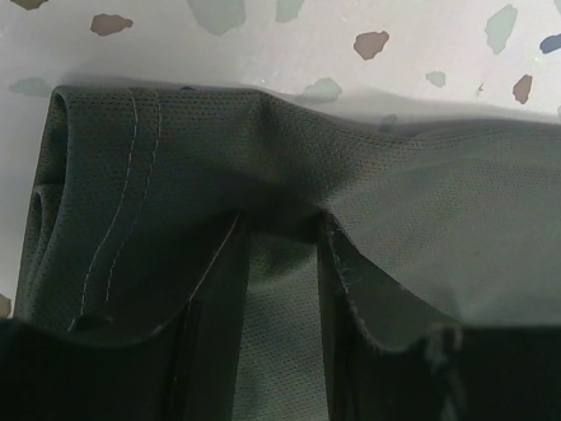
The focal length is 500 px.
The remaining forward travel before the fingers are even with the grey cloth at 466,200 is 2.5cm.
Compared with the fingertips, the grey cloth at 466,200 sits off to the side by 6.7cm right.
